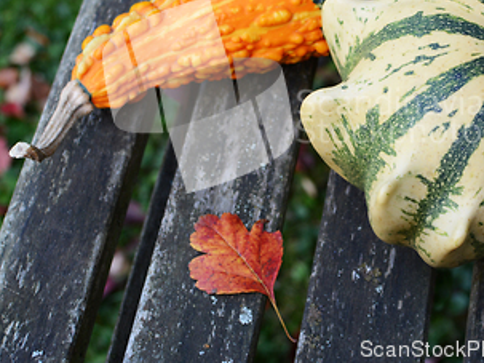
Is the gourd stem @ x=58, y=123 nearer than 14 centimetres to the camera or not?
No.
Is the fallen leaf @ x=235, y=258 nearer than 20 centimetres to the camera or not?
No.
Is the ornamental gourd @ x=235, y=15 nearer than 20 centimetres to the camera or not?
No.
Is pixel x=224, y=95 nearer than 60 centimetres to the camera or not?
Yes.
